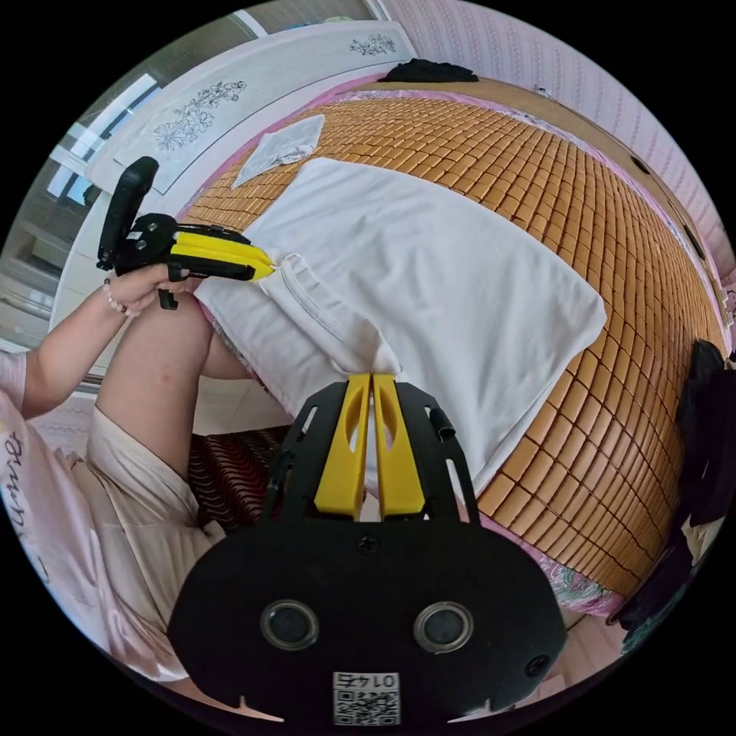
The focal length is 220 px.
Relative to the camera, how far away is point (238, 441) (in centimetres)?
50.7

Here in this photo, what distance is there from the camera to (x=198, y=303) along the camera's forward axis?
1.265 feet

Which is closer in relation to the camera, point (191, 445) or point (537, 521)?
point (537, 521)

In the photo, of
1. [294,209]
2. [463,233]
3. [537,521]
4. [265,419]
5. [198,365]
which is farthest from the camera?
[265,419]

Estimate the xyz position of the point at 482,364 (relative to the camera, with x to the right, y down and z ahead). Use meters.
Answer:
(0.118, -0.013, 0.203)

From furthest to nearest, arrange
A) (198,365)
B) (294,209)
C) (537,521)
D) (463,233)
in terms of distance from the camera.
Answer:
(198,365), (294,209), (463,233), (537,521)

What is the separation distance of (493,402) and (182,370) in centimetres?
55.3

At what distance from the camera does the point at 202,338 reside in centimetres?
40.4

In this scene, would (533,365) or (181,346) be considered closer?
(533,365)

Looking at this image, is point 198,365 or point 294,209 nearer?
point 294,209

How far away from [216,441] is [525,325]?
25.26 inches

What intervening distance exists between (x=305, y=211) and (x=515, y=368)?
0.392 metres

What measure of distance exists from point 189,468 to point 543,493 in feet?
1.986

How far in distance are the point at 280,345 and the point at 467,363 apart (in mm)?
232

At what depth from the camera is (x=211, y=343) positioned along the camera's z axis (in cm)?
43.6

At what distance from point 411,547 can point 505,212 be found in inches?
16.35

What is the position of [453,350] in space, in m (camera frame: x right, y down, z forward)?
(0.090, -0.028, 0.213)

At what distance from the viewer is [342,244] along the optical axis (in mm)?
267

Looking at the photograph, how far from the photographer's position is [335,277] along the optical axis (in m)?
0.261

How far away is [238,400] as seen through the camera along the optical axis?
3.498 feet

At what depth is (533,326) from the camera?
0.640 ft

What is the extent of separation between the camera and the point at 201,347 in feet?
1.334

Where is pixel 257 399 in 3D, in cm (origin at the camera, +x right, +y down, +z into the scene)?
(-56.4, 11.5, 102.1)
